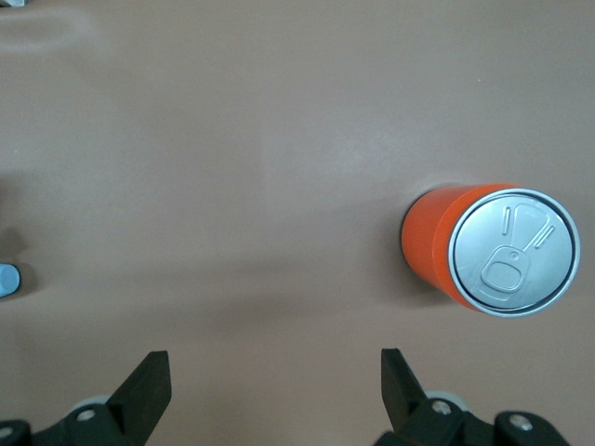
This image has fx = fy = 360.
Q: Set the gripper width for the can at column 495, row 245: how wide is it?
A: approximately 166 mm
Q: Depth reading at the can at column 495, row 245?
A: approximately 453 mm
